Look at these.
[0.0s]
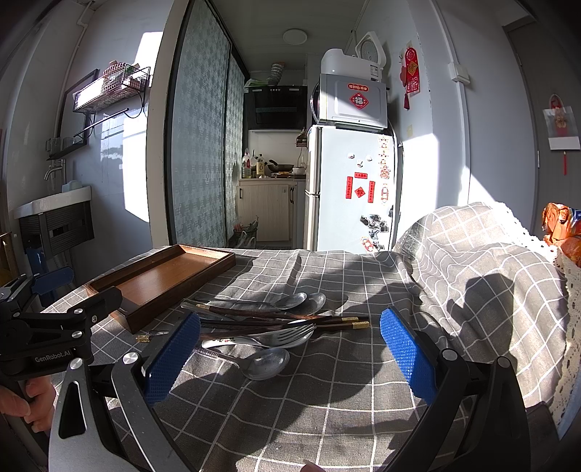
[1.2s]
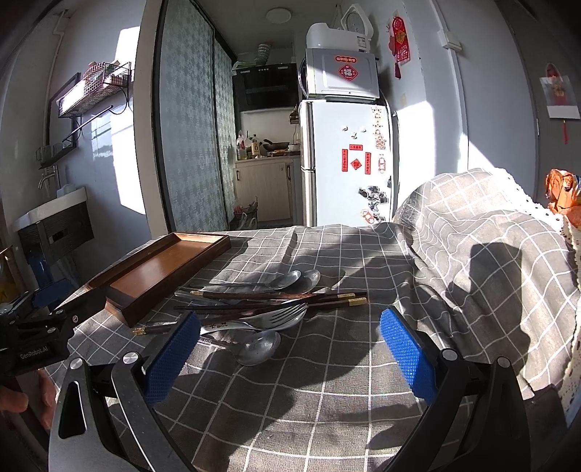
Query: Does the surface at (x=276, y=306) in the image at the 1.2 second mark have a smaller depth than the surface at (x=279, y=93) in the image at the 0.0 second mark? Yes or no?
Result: yes
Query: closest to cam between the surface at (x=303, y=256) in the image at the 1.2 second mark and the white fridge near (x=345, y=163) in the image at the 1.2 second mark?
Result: the surface at (x=303, y=256) in the image at the 1.2 second mark
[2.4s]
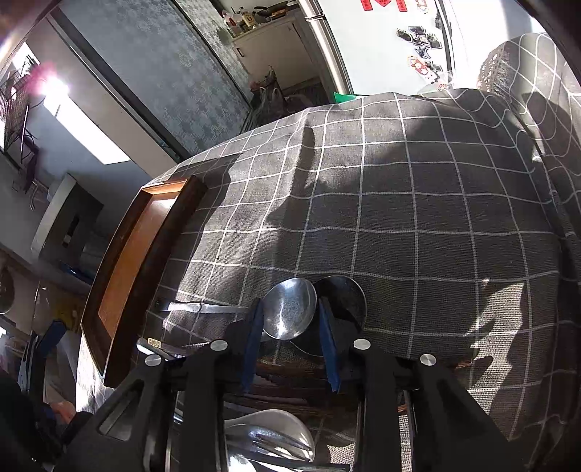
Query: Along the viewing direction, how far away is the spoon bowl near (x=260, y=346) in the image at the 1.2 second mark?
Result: about 19.5 centimeters
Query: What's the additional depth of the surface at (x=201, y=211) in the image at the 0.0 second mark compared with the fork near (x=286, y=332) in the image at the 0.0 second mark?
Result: about 113.7 centimeters
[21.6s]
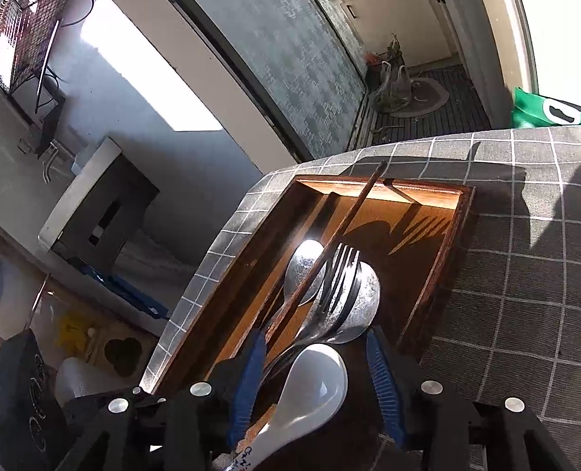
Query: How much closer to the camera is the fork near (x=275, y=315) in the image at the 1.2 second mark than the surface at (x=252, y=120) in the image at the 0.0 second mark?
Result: 213.2 centimeters
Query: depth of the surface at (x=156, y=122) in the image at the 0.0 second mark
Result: about 68.7 centimeters
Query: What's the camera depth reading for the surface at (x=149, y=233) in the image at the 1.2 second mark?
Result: about 76.6 centimeters
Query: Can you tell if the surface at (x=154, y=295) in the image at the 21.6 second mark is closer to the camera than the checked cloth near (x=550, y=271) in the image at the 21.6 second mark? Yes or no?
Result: no
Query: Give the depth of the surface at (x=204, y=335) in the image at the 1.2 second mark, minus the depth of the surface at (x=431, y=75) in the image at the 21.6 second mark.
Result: -124.1 centimeters
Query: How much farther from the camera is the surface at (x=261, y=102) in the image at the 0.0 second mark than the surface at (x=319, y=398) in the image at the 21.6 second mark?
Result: 207.7 centimeters
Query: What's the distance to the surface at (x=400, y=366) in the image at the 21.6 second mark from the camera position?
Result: about 8.5 centimeters
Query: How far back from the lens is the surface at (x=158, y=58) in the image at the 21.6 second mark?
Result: about 44.9 centimeters
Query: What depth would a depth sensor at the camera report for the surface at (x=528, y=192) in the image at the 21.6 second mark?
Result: about 15.2 centimeters
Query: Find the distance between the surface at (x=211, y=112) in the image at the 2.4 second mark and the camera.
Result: about 102.3 centimeters
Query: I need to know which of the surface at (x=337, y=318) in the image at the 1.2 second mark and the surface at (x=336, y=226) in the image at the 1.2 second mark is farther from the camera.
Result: the surface at (x=336, y=226) in the image at the 1.2 second mark
